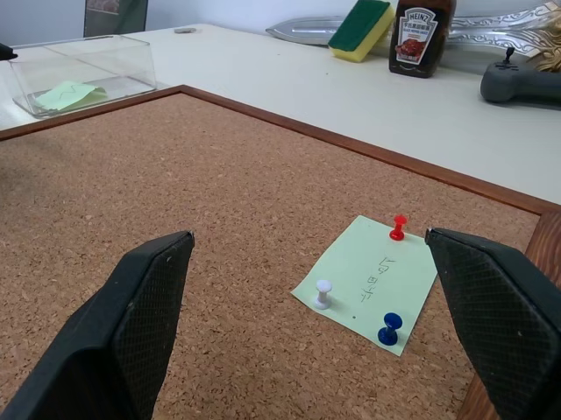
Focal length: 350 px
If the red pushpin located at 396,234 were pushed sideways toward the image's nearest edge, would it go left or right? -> right
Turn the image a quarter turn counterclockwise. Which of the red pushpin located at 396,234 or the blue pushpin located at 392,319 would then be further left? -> the red pushpin
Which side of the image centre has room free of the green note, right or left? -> left
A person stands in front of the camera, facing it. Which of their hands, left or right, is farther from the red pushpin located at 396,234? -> right
